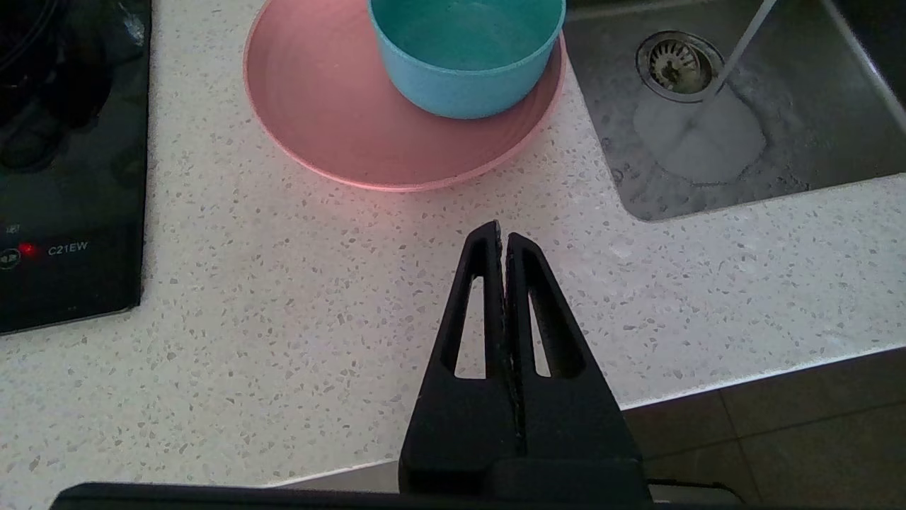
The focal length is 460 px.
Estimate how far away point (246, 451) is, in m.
0.238
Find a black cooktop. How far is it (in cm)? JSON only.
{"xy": [73, 41], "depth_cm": 33.0}
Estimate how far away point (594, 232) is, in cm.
28.1
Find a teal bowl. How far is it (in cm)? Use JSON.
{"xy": [467, 48], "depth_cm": 30.8}
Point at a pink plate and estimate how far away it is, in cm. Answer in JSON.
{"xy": [337, 117], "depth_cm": 29.4}
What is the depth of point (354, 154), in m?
0.282
